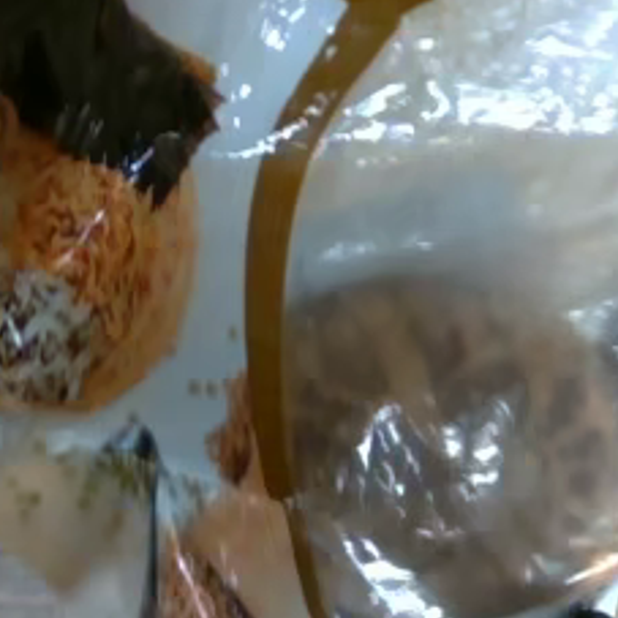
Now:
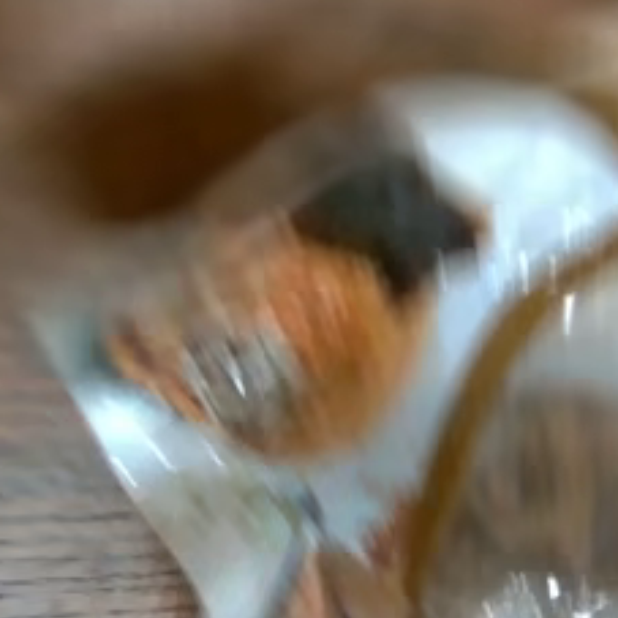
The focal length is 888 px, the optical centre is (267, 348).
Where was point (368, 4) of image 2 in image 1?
out of view
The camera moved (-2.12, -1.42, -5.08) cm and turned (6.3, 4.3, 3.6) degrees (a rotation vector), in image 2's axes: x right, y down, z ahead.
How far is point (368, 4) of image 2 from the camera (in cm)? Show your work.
In image 1: out of view, so can't triangulate
Depth by eye ~ 12.0 cm
